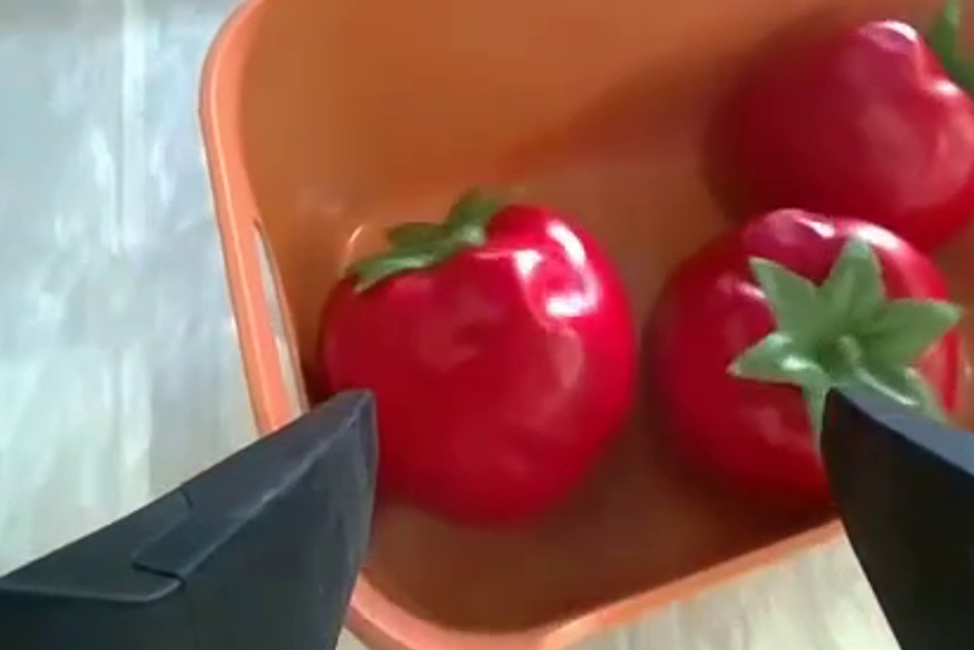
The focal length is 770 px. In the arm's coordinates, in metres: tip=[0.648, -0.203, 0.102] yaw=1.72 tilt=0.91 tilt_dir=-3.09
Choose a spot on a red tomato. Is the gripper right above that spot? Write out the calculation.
Red tomato: pixel (854, 135)
Where the gripper would land: (548, 543)
Error right in the image ≈ 0.069 m
Error up in the image ≈ 0.089 m
Image right, in the arm's axes = (cos(yaw), sin(yaw)) = (cos(1.72), sin(1.72)) = (-0.149, 0.989)
Image up, in the arm's axes = (-sin(yaw), cos(yaw)) = (-0.989, -0.149)
Move = error right × image right + error up × image up = 0.069 × (-0.149, 0.989) + 0.089 × (-0.989, -0.149) = (-0.098, 0.055) m
New position = tip + move = (0.648, -0.203) + (-0.098, 0.055) = (0.550, -0.148) m
Length of the move = √((-0.098)² + 0.055²) = 0.112 m
Lined up (within 0.02 m)? 0.112 ≥ 0.02, so no
